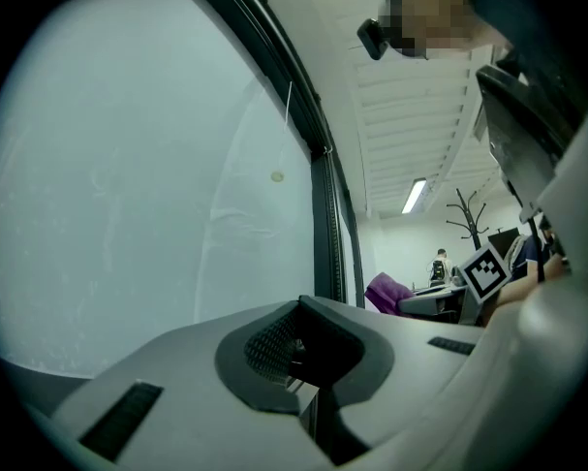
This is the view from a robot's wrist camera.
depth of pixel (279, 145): 37cm
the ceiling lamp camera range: 195cm
